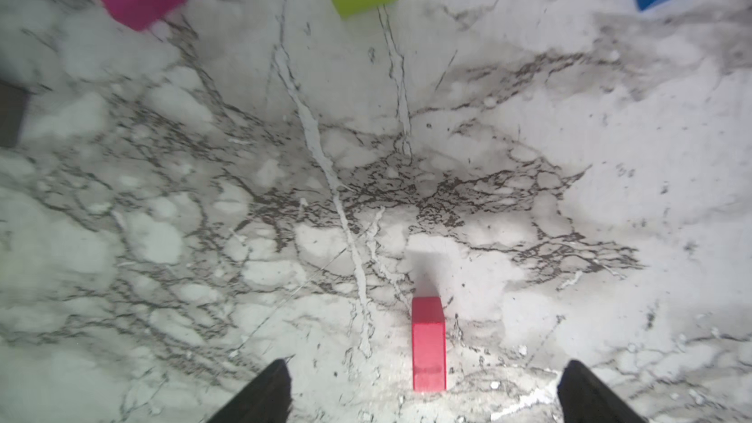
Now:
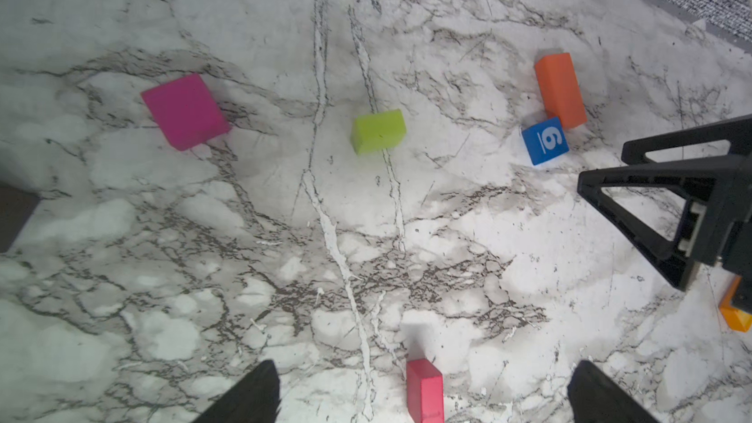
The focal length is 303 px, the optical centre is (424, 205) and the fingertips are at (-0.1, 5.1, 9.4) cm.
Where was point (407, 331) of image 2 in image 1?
[414, 260]
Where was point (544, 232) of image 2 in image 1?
[649, 129]
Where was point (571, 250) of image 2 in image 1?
[702, 159]
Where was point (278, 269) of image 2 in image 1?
[254, 173]
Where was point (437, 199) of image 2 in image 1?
[461, 79]
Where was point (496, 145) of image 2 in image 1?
out of view
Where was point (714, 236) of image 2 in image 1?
out of view
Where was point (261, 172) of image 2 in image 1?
[226, 52]
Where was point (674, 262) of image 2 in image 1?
out of view
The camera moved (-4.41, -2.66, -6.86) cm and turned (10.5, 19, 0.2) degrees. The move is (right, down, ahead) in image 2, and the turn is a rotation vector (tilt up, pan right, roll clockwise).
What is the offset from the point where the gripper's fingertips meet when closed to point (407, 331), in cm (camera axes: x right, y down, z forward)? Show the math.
Same point in image 1: (414, 260)
Lens distortion: small
Corrected for the turn = (414, 260) rotated by (-10.5, -19, -0.2) degrees = (305, 327)
Shift in x = 305 - 407 = -102 px
Pixels from centre = 305 - 424 = -119 px
Depth = (focal length * move right - pixels from centre * move ahead) / shift = (303 * (-4.41) - (-119) * (-6.86)) / (-102) = (-1336.23 - 816.34) / (-102) = -2152.57 / (-102) = 21.1 cm
Right of the camera ≈ -1.2 cm
Down from the camera ≈ 8.3 cm
From the fingertips = (right, down, depth) - fingertips = (-1.2, 8.3, 21.1) - (-0.1, 5.1, 9.4) = (-1.1, 3.2, 11.7) cm
Between the fingers? no
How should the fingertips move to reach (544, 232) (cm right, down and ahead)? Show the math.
Same point in image 1: (649, 129)
Lens distortion: small, but non-square pixels can throw off triangulation
Depth ≈ 25.7 cm
Right of the camera = (x - centre x) * depth / focal length = (544 - 424) * 25.7 / 303 = 10.2 cm
Down from the camera = (y - centre y) * depth / focal length = (232 - 205) * 25.7 / 303 = 2.3 cm
From the fingertips = (right, down, depth) - fingertips = (10.2, 2.3, 25.7) - (-0.1, 5.1, 9.4) = (10.3, -2.8, 16.3) cm
Between the fingers? no
